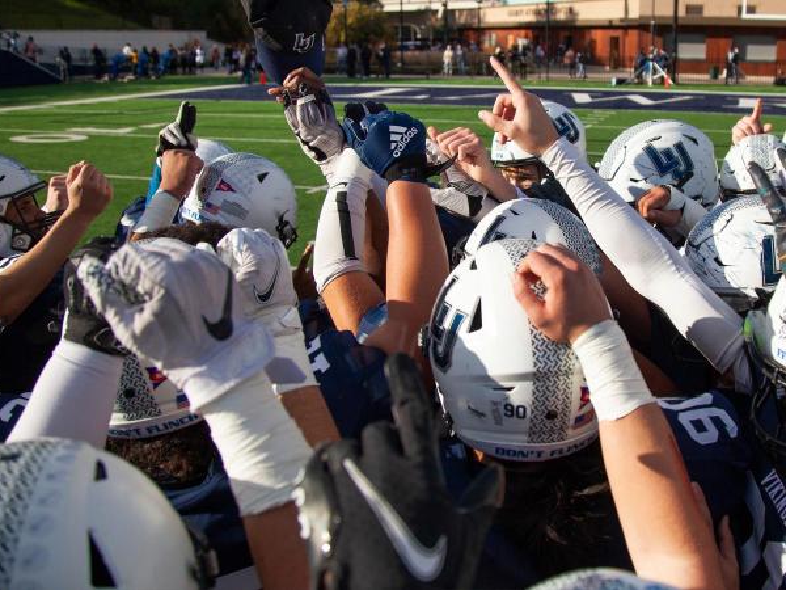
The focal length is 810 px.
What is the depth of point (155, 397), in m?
2.195
